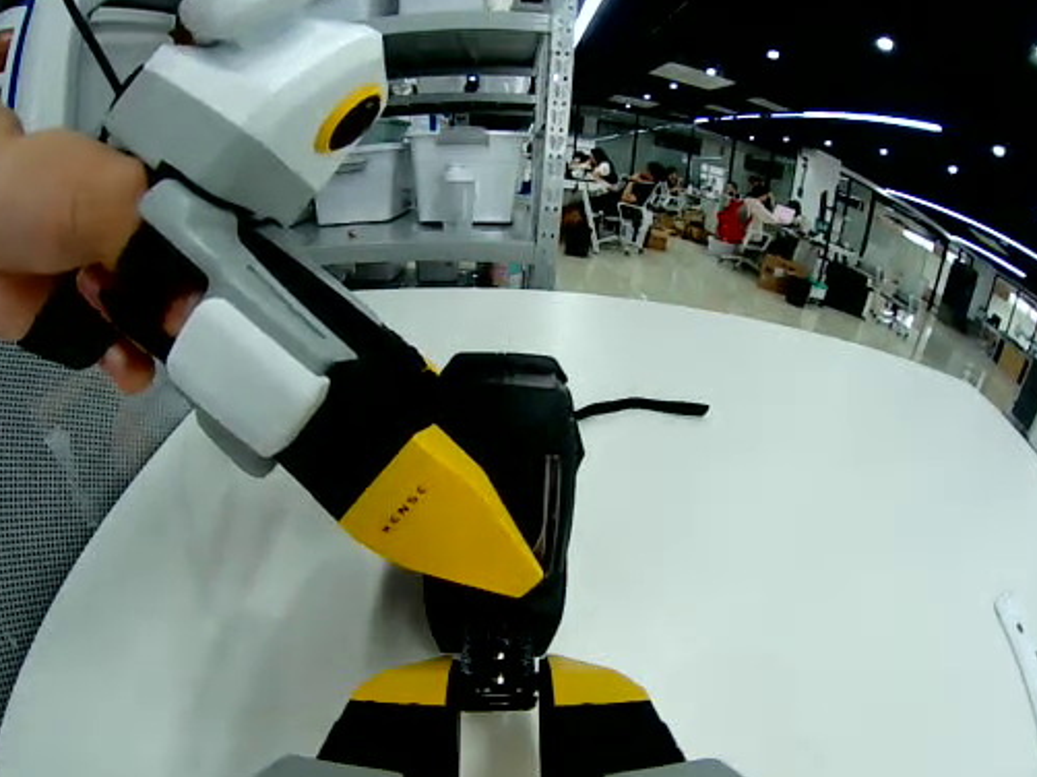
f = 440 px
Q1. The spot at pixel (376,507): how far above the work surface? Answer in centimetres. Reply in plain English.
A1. It's 7.8 centimeters up.

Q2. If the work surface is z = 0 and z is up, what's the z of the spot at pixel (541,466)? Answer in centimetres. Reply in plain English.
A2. It's 7.3 centimeters up.

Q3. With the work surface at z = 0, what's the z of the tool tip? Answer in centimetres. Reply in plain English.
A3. The drop is 2.2 centimeters.

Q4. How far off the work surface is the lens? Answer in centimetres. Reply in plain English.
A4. It's 14.8 centimeters up.

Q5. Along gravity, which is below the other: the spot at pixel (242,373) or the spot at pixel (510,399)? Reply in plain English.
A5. The spot at pixel (510,399) is lower.

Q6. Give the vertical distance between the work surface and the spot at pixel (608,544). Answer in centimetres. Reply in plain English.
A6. It's 0.0 centimeters up.

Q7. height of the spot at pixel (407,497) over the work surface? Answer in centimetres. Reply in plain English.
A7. It's 8.0 centimeters up.

